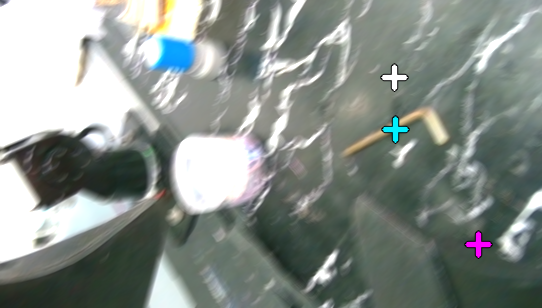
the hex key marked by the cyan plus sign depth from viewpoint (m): 0.206
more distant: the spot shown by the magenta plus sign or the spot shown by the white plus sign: spot shown by the white plus sign
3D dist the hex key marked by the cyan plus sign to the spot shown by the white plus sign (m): 0.031
